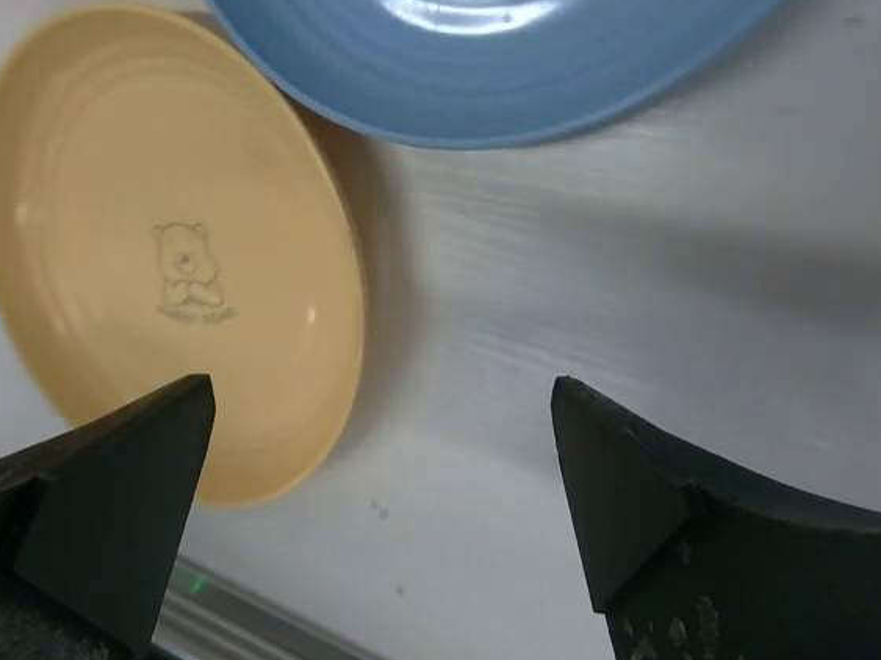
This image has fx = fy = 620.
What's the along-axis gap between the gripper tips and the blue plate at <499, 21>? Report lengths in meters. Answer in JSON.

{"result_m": 0.098}

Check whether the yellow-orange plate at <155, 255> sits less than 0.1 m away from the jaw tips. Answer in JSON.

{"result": false}

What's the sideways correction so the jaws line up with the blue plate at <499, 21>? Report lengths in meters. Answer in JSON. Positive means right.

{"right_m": 0.033}

